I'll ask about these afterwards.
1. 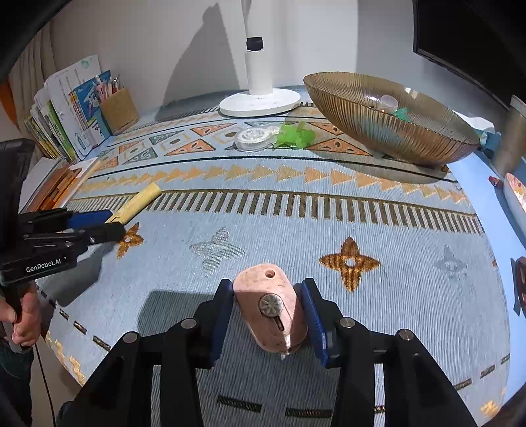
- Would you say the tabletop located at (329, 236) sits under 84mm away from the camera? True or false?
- false
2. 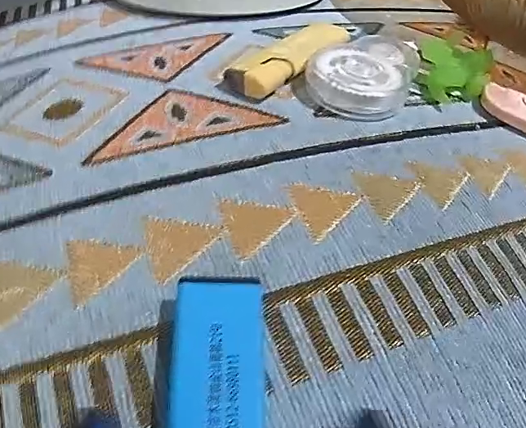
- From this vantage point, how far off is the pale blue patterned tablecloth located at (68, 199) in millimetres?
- 174mm
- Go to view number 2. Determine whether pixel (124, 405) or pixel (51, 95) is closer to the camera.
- pixel (124, 405)
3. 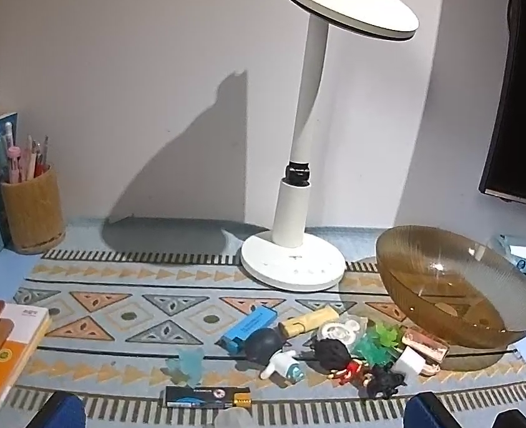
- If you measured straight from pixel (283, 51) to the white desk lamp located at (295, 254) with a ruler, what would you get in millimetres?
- 312mm
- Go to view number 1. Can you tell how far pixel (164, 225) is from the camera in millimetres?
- 175mm
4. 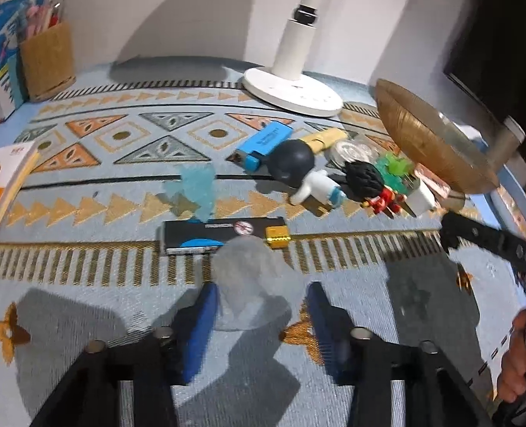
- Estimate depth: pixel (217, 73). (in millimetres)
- 337mm
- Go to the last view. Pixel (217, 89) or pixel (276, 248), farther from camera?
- pixel (217, 89)
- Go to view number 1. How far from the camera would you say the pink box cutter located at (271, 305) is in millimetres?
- 109mm
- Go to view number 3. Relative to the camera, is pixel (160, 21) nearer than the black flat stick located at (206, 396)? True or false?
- false
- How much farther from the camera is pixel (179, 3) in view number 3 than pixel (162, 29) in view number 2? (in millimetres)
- 236mm
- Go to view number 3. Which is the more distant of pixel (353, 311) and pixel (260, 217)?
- pixel (260, 217)
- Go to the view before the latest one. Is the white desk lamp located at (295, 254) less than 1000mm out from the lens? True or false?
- true
